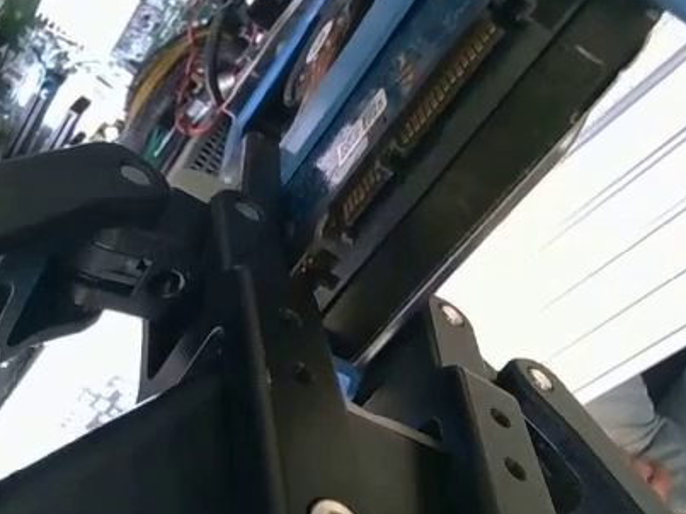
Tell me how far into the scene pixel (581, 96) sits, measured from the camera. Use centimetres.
I'd estimate 9.6 centimetres.
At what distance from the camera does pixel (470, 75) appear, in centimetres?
10.1 centimetres or so.
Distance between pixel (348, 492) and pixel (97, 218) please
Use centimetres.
Somewhere around 5.3 centimetres.
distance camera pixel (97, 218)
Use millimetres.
Somewhere near 95 millimetres.
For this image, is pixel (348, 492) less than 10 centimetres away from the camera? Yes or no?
Yes.
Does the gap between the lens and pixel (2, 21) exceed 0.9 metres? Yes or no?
No.
